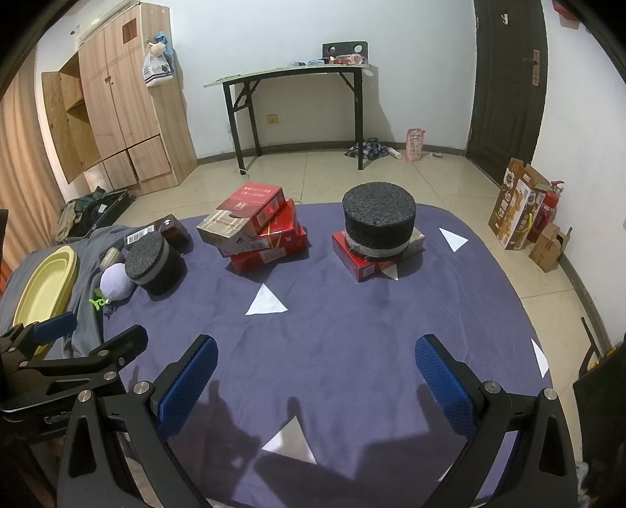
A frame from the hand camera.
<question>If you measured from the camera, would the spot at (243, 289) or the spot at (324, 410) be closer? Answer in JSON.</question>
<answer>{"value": "spot at (324, 410)"}</answer>
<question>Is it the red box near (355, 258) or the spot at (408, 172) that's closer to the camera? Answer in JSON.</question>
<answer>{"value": "red box near (355, 258)"}</answer>
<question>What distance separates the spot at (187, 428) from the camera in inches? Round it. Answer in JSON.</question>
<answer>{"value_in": 6}</answer>
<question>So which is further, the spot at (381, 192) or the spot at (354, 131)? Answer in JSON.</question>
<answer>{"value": "spot at (354, 131)"}</answer>
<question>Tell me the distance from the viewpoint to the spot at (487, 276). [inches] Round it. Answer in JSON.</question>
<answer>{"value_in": 9}</answer>
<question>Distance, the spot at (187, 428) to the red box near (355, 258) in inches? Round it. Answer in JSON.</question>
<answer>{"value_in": 9}</answer>
